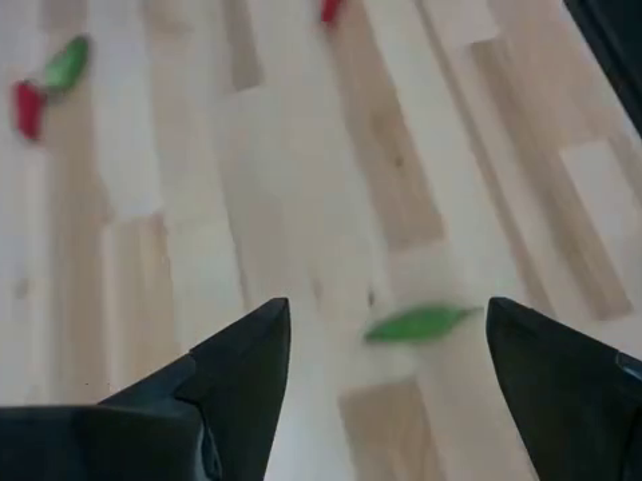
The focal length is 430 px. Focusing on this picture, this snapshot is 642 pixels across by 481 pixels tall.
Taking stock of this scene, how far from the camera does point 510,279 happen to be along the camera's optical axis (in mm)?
250

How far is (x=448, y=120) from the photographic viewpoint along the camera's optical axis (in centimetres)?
29.0

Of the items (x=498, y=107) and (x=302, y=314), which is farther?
(x=498, y=107)

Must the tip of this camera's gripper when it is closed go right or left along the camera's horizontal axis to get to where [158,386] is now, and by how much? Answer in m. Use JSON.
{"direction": "left", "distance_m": 0.041}

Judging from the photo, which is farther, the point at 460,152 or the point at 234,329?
the point at 460,152

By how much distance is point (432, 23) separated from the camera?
0.319 m

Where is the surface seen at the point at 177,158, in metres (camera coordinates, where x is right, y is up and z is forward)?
(-0.101, 0.058, 0.313)

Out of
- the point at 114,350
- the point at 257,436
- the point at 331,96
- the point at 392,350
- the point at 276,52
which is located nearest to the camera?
the point at 257,436

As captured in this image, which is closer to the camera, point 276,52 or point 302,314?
point 302,314

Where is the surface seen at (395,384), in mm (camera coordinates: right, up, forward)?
(42, -81, 241)

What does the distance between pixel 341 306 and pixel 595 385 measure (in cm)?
20.1

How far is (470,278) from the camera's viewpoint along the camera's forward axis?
0.254 metres

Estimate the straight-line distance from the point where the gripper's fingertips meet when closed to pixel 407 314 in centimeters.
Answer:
14.5

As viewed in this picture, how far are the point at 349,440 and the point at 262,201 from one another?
0.157m

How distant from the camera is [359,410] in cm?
24.0

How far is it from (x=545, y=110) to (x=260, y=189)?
0.199m

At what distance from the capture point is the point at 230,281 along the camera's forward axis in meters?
0.277

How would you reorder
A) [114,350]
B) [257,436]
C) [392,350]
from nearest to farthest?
[257,436]
[392,350]
[114,350]

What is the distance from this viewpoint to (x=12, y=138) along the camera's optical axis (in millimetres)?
341

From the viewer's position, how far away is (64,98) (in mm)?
347

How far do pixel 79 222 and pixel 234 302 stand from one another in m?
0.129

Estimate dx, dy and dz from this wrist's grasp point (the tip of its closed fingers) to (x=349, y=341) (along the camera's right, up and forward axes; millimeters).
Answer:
(0, -39, 145)

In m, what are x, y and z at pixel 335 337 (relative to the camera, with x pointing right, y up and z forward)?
(0.009, -0.057, 0.255)

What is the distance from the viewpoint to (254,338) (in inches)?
3.23

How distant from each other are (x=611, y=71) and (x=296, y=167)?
22.6 cm

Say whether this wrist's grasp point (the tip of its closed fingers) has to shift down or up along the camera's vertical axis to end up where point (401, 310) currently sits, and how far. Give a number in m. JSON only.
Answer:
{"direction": "down", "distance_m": 0.021}

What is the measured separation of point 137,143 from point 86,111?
0.180 feet
